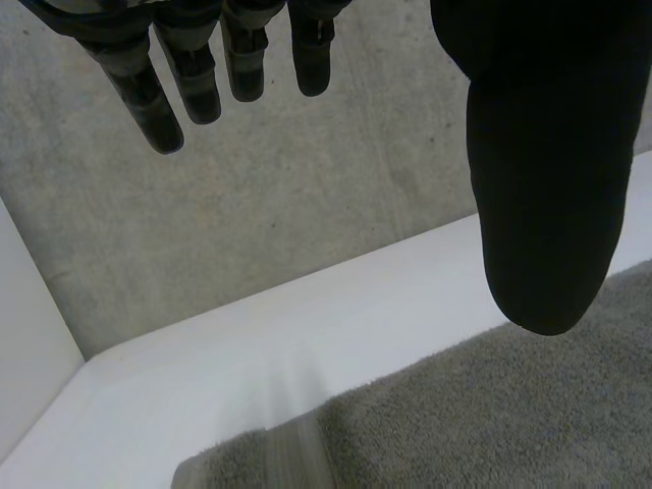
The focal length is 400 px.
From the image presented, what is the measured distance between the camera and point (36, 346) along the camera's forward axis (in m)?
0.523

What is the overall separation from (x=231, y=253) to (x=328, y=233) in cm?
16.1

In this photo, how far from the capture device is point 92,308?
614 mm

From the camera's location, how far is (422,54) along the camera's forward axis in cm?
64.8

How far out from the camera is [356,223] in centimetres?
67.8

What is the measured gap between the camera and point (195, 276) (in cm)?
63.8

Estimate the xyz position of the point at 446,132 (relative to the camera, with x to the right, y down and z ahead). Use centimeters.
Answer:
(20.5, -19.7, 68.2)

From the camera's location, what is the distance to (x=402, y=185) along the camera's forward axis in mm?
683

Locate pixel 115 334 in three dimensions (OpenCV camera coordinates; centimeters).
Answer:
(-33.5, 13.7, 62.9)

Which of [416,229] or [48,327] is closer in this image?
[48,327]

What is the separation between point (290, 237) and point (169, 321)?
0.237 metres

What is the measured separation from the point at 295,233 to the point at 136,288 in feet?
0.869

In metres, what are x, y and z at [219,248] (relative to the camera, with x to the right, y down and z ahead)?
(-0.171, 0.000, 0.638)

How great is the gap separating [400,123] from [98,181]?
478 millimetres

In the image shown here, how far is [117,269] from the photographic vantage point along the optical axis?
0.611m

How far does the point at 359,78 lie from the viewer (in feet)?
2.081

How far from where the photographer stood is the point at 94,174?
0.580 m

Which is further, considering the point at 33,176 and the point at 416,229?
the point at 416,229

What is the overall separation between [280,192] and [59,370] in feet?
1.324

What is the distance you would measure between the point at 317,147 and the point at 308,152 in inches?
0.67
